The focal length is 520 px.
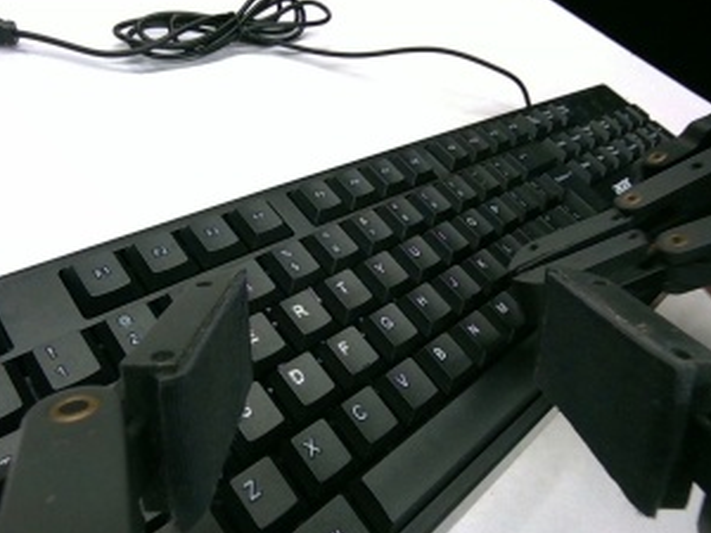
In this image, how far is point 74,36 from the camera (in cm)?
26.1

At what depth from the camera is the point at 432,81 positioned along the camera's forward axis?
13.49 inches

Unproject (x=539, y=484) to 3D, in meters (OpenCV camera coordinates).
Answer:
(0.063, 0.075, 0.176)

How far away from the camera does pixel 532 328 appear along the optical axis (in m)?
0.199

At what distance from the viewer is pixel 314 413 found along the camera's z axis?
14.9 centimetres

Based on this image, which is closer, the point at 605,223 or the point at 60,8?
the point at 605,223

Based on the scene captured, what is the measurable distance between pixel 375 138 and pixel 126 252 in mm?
159

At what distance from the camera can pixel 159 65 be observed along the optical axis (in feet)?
0.876

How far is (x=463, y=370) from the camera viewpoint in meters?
0.173

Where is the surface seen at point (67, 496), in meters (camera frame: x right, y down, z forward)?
(-0.030, 0.024, 0.053)

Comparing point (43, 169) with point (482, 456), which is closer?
point (482, 456)

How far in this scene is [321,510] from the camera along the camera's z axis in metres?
0.132

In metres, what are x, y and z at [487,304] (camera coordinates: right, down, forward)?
(0.050, 0.015, 0.197)

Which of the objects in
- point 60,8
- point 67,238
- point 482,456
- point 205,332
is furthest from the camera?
point 60,8

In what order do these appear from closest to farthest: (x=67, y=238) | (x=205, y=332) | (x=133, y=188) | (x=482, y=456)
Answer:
(x=205, y=332) < (x=482, y=456) < (x=67, y=238) < (x=133, y=188)

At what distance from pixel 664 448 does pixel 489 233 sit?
0.526 feet

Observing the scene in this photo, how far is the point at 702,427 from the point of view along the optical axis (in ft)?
0.215

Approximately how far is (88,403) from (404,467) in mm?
101

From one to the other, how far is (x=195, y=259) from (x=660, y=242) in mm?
150

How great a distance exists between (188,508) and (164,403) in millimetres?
18

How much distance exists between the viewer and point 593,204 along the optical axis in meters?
0.264

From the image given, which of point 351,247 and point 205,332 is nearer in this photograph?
point 205,332
